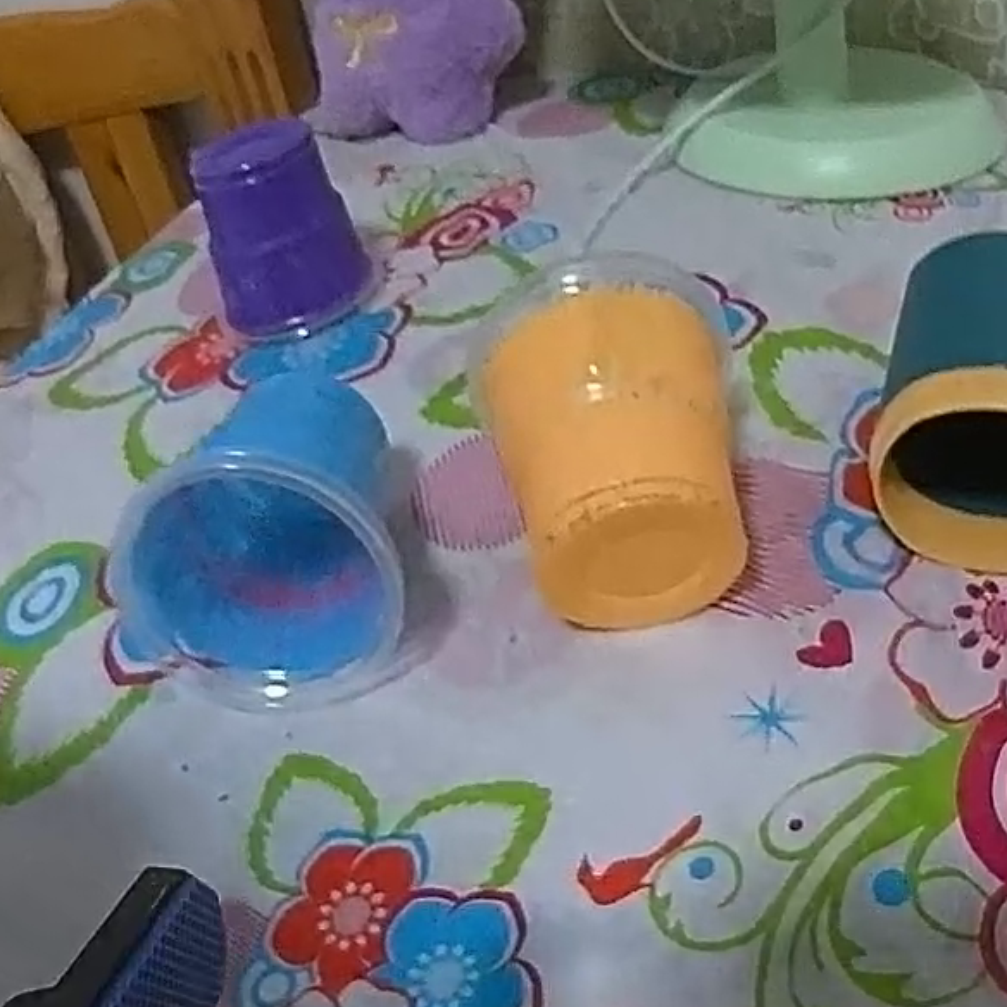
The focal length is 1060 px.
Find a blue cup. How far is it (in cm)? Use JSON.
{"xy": [256, 556], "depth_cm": 30.8}
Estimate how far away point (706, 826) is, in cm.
23.7
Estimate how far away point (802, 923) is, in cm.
21.6
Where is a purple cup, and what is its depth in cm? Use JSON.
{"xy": [285, 245], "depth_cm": 39.3}
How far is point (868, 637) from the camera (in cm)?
26.8
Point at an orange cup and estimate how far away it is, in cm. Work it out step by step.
Pixel: (600, 385)
Edges: (498, 454), (730, 430)
Span in pixels = sqrt((730 - 498)^2 + (454 - 430)^2) = 233 px
Real span: about 6.0 cm
Distance from the camera = focal length * real span / span in pixels = 1060 * 6.0 / 233 = 27.3 cm
